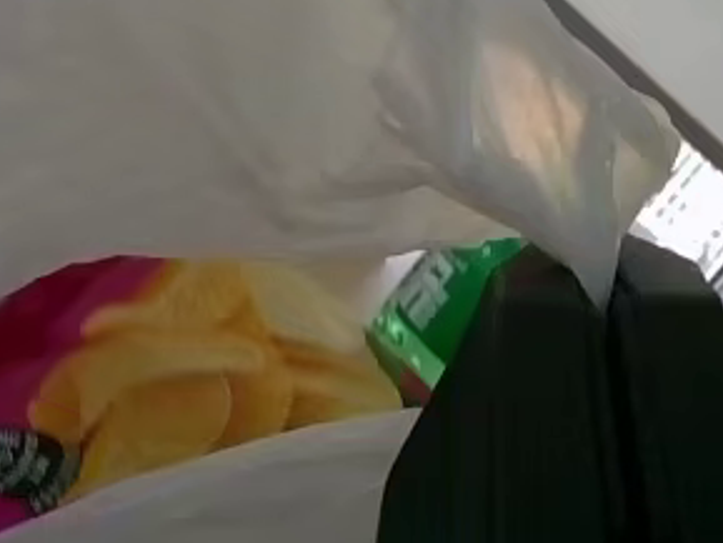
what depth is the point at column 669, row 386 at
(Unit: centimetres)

7 centimetres

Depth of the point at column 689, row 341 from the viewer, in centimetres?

7 centimetres

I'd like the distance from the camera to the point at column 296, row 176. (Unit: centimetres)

12 centimetres

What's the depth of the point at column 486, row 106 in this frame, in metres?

0.09 metres

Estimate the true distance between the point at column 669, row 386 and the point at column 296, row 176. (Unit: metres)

0.06 metres

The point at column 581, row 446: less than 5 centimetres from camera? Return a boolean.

False

